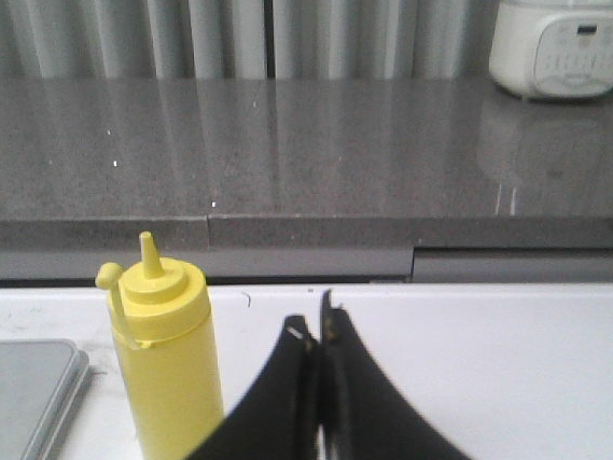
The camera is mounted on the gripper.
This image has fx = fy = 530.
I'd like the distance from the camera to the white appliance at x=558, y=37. 0.854 m.
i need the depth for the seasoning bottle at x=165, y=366 0.331 m.
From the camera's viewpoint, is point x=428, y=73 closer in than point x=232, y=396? No.
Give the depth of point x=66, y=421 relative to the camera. 0.447 m.
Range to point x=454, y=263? 0.610 m.
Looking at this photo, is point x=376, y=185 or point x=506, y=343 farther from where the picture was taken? Point x=376, y=185.
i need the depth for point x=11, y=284 0.619 m.
